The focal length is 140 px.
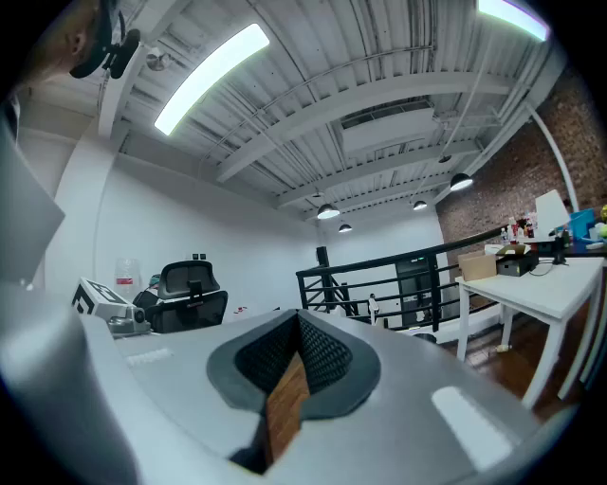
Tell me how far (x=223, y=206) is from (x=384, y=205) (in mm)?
6250

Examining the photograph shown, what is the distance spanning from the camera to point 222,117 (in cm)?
139.1

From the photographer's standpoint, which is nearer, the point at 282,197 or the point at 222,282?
the point at 222,282

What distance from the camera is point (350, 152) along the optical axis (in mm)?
2091

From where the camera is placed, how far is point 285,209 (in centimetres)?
444.3

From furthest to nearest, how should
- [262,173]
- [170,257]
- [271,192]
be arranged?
[271,192]
[262,173]
[170,257]

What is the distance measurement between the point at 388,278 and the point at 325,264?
181.82 inches

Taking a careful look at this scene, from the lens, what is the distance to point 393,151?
8.186ft

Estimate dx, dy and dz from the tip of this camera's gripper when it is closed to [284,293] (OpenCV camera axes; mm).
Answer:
(-428, 1346, 3503)

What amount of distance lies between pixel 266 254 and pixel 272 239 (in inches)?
18.63

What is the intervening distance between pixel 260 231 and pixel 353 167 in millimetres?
2656

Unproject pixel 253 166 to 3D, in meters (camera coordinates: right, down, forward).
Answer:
(-0.905, -1.427, 2.514)

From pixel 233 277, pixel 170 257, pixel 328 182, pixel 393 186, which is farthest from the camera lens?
pixel 393 186

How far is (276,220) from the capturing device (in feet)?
12.740

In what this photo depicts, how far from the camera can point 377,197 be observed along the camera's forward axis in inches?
176.83

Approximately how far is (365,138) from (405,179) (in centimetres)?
321.6

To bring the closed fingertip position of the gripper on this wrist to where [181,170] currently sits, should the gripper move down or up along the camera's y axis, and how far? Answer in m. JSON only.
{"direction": "up", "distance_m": 1.113}

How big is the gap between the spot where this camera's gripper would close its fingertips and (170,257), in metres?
2.210

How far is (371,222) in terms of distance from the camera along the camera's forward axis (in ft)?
19.742

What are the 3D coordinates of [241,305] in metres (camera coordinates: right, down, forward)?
(-1.088, 1.206, 2.387)

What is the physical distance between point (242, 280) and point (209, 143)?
2417mm

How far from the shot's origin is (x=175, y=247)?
5.192ft

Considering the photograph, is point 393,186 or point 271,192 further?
point 393,186

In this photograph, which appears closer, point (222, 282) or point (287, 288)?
point (222, 282)

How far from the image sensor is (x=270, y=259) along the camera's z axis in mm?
3416

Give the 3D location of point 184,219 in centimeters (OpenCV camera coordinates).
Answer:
(-168.6, -30.1, 173.6)

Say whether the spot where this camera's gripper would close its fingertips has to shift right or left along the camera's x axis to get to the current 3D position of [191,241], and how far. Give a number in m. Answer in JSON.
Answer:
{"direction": "left", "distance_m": 1.594}
